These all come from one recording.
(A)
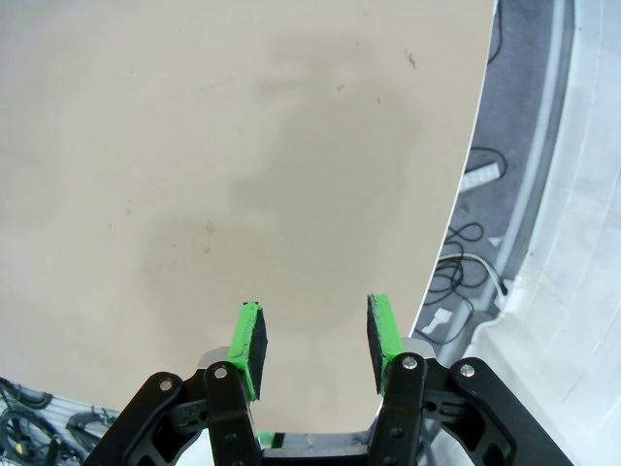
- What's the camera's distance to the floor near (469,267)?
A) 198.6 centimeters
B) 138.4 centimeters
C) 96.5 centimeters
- B)
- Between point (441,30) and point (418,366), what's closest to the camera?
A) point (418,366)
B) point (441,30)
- A)
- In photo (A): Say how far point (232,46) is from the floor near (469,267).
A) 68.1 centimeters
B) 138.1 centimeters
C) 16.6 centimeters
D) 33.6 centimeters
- B)
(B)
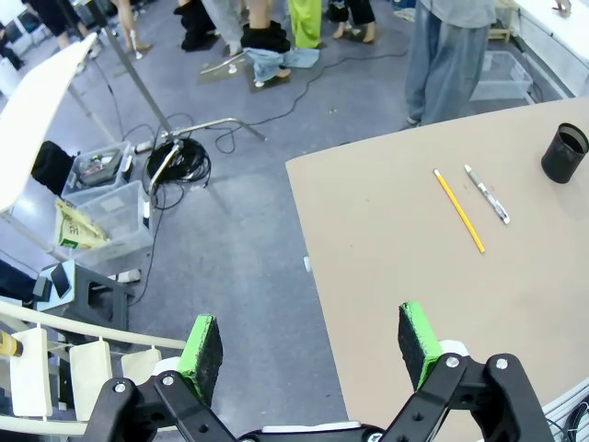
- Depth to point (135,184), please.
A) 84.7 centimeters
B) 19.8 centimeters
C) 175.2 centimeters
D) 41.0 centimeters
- C)
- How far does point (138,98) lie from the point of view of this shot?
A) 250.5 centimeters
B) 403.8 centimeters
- A)
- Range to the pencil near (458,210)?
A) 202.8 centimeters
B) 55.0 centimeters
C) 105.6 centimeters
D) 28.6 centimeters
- B)
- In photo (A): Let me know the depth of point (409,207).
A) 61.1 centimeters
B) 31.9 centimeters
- B)
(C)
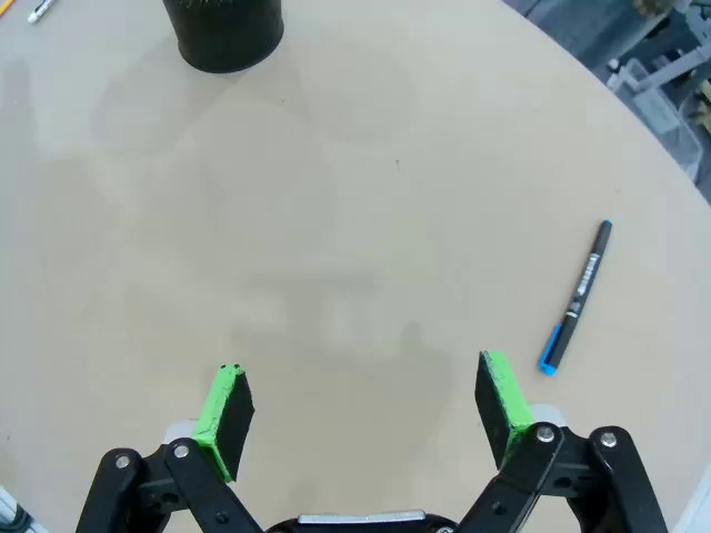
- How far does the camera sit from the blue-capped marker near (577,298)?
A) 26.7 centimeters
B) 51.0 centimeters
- A)
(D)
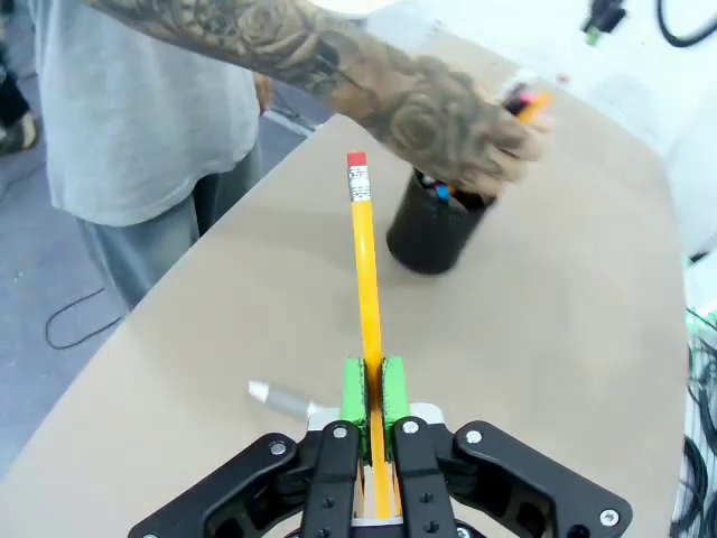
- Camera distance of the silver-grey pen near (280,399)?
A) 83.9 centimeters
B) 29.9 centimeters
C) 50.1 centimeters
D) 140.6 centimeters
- B)
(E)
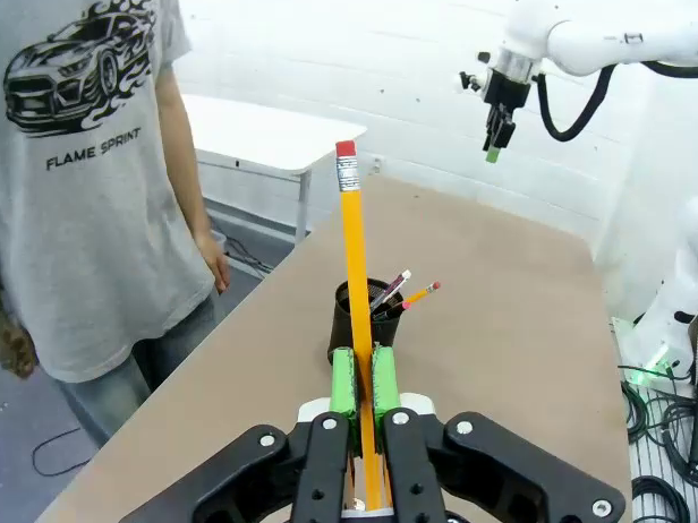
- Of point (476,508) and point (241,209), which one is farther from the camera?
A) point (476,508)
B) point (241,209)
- B)
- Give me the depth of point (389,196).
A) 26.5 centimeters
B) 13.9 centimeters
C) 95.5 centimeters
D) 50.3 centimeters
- C)
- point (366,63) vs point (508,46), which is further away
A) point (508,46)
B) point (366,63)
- B)
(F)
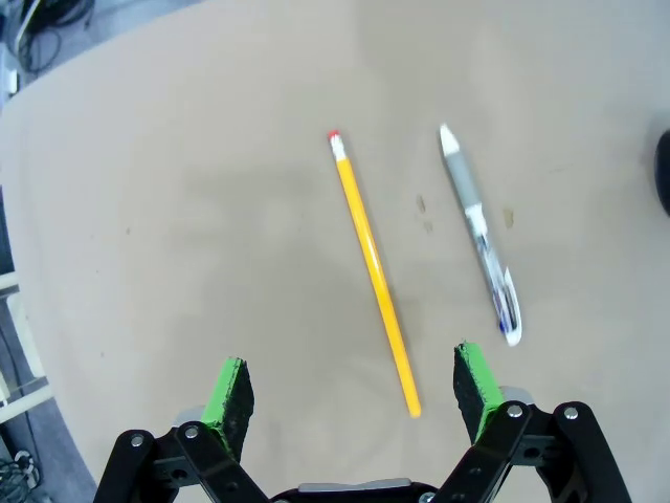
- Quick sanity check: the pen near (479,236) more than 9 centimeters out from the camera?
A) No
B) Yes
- B)
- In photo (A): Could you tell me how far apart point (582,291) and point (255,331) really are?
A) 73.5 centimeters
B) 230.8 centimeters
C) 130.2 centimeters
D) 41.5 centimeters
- C)
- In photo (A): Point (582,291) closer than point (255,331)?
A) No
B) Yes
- A)
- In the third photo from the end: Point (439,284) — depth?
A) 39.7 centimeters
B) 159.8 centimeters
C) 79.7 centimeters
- A)
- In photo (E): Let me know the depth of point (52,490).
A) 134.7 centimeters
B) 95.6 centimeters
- B)
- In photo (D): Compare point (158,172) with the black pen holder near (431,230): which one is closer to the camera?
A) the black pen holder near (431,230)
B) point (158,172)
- A)
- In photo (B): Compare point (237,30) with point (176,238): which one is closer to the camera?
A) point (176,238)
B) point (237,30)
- A)
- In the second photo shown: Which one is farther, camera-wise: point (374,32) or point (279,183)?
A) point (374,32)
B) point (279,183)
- A)
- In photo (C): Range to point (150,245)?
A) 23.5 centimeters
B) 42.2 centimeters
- A)
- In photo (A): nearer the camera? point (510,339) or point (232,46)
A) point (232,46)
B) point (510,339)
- A)
